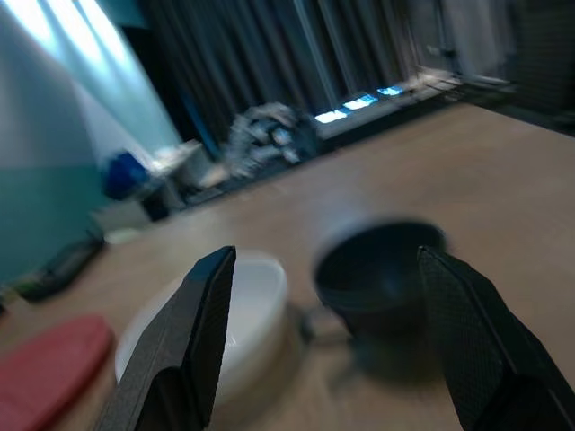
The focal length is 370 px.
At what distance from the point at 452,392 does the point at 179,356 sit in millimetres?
65

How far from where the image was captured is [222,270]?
90mm

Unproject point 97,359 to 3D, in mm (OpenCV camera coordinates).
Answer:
(-213, 166, 405)

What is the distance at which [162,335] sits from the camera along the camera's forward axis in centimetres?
7.0

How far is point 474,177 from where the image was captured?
42.0 centimetres

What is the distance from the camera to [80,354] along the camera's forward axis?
42.7cm

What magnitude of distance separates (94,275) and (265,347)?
64.6cm

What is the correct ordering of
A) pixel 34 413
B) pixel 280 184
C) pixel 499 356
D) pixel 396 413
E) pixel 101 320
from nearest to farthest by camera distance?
1. pixel 499 356
2. pixel 396 413
3. pixel 34 413
4. pixel 101 320
5. pixel 280 184

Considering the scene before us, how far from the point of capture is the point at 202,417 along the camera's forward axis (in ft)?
0.241

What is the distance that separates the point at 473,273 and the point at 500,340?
0.022 metres

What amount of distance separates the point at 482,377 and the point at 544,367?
12 mm

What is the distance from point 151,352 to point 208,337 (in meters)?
0.013

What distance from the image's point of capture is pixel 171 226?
84.9cm

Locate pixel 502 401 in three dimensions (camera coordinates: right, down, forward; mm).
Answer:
(41, 36, 69)

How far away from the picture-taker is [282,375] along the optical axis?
0.266 meters

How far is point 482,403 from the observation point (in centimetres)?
7.3

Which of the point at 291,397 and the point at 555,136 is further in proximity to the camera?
the point at 555,136

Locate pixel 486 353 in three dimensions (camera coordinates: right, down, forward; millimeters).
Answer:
(38, 28, 70)

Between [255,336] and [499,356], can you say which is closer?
[499,356]

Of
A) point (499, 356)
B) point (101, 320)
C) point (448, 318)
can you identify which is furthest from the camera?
point (101, 320)

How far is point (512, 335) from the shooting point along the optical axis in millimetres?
69

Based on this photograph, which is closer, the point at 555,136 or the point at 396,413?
the point at 396,413

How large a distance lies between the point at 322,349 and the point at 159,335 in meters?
0.223
